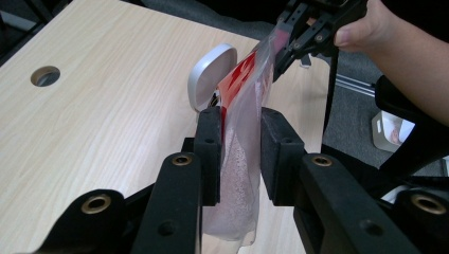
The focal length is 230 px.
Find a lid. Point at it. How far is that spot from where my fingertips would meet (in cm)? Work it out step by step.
Where the fingertips would meet: at (244, 131), depth ≈ 11.2 cm
Lid: at (217, 62), depth ≈ 25.1 cm
Ahead = object depth - fingertip depth = 25.1 - 11.2 = 13.9 cm
Right of the fingertips ≈ -1.7 cm
Down from the fingertips ≈ -7.2 cm
Total distance = √(ahead² + right² + down²) = √(13.9² + (-1.7)² + (-7.2)²) = 15.7 cm
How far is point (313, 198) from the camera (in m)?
0.067
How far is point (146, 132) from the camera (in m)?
0.385
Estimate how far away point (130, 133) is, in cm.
38.2
